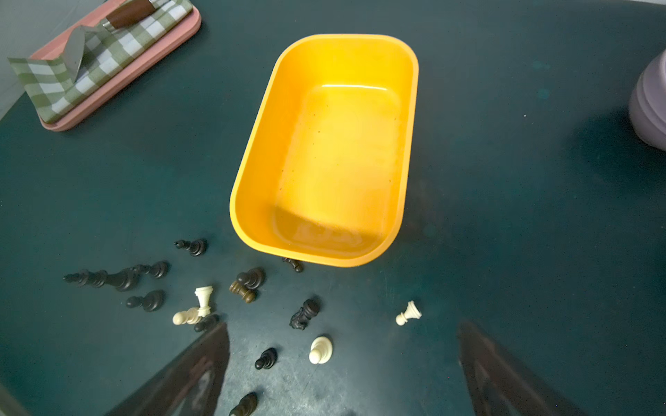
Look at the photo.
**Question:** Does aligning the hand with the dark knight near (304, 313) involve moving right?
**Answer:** no

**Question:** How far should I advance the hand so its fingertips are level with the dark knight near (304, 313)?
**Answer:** approximately 105mm

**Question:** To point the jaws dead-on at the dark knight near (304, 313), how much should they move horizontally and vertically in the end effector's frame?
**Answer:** 34mm to the left / 113mm down

